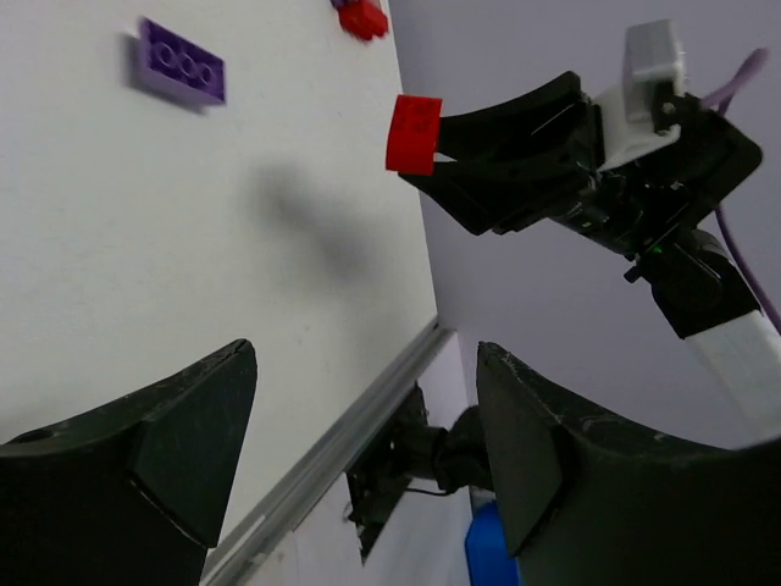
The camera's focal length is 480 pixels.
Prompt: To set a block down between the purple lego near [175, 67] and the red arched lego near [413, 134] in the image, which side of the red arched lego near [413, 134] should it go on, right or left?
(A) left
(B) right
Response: (A)

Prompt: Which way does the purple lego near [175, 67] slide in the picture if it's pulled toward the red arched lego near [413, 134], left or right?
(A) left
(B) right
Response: (B)

